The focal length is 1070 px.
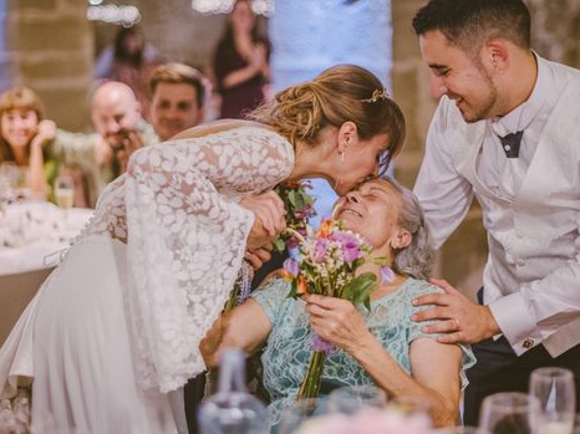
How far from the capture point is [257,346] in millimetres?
2597

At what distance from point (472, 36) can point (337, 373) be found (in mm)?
949

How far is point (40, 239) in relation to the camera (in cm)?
464

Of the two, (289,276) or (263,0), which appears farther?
(263,0)

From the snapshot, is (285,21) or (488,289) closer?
(488,289)

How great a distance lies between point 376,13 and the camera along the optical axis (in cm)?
409

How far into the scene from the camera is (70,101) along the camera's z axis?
7.71m

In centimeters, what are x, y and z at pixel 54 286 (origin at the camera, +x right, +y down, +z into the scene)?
(-53, 16, 244)

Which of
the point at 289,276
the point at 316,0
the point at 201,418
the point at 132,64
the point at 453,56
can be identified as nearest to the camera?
the point at 201,418

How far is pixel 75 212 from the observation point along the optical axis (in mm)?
5272

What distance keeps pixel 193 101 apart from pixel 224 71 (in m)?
4.77

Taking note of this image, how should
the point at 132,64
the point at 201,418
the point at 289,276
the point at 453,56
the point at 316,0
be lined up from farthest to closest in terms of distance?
the point at 132,64, the point at 316,0, the point at 453,56, the point at 289,276, the point at 201,418

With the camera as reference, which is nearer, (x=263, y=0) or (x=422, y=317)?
(x=422, y=317)

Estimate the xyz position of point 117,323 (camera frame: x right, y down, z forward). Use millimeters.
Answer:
(-383, 238, 2399)

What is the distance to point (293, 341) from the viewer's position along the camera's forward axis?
255 cm

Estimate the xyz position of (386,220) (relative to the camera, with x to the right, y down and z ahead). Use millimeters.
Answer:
(235, 9, 2613)

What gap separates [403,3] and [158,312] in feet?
7.65

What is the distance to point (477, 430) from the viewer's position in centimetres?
150

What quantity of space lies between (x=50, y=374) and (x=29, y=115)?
3622mm

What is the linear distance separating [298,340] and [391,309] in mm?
233

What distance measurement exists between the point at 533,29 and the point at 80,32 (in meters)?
5.56

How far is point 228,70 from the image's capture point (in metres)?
9.88

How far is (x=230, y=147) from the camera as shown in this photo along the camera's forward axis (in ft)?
7.62
